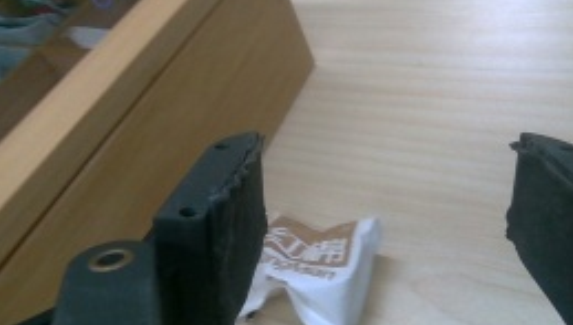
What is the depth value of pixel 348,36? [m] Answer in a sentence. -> In this image, the depth of pixel 348,36 is roughly 0.279 m.
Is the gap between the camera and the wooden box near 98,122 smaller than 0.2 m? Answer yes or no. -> Yes.
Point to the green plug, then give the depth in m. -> I can't spot any green plug.
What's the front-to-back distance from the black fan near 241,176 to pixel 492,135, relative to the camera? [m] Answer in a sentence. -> This image doesn't seem to have a black fan in it.
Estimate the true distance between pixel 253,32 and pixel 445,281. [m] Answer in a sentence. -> distance from pixel 253,32 to pixel 445,281 is roughly 0.134 m
